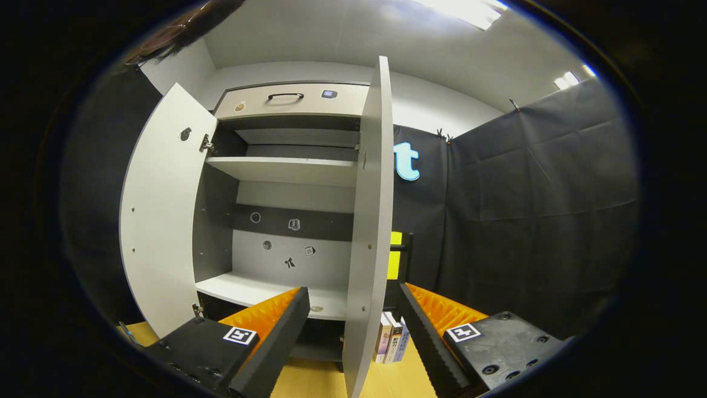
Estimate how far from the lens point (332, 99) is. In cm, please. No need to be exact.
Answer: That's 52 cm.
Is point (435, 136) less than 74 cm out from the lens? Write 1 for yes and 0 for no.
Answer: 0
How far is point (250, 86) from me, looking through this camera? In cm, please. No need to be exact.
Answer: 50 cm or so.
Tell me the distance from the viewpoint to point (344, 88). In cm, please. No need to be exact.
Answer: 54 cm.
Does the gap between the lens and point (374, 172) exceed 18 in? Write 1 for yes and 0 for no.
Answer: 0
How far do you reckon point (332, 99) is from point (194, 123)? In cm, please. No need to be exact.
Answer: Approximately 41 cm.
